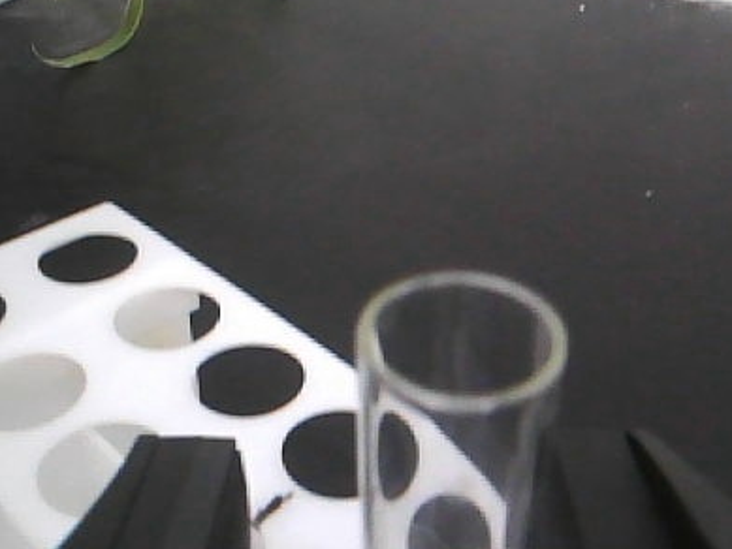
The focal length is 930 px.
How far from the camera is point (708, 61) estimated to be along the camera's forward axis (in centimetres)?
58.9

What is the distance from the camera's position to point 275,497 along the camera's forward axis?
17.1cm

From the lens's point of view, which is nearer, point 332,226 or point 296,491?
point 296,491

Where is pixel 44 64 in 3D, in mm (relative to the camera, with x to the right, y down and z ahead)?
(-183, -120, 536)

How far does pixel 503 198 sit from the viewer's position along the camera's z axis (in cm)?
44.4

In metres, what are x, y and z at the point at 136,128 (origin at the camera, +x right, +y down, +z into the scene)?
(-0.118, -0.075, 0.482)

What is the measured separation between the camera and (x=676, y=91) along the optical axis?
0.55m

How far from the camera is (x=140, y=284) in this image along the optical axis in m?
0.22

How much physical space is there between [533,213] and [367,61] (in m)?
0.18

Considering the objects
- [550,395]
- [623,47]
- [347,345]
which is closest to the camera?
[550,395]

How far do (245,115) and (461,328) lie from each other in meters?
0.41

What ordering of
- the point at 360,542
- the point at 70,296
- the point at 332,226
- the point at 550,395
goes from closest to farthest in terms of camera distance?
the point at 550,395 → the point at 360,542 → the point at 70,296 → the point at 332,226

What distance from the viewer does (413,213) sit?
0.43 metres

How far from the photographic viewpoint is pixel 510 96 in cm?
53.5

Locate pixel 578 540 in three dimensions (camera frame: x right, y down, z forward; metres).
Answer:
(0.022, 0.028, 0.097)

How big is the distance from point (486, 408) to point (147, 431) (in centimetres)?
11.7

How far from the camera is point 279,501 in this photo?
6.73 inches

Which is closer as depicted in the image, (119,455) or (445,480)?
(445,480)

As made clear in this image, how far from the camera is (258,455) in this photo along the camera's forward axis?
17.9 centimetres

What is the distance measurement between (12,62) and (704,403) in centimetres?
41.5

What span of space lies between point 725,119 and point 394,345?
1.587 feet

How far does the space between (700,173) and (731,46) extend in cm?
18.6
